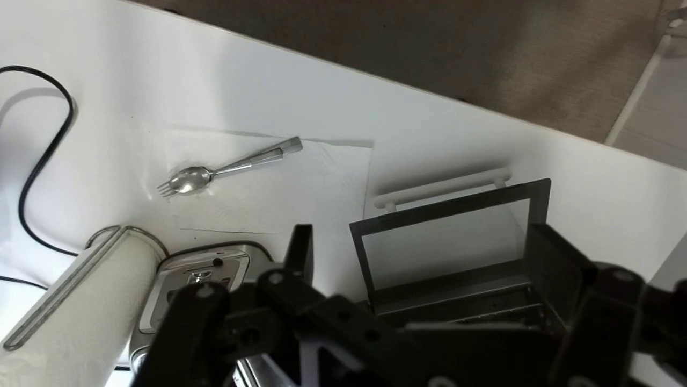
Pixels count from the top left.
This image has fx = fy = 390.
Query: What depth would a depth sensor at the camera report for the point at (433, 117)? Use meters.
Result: 0.534
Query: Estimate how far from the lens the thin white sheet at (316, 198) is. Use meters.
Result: 0.577
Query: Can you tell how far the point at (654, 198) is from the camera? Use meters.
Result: 0.608
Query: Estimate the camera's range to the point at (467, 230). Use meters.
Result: 0.606
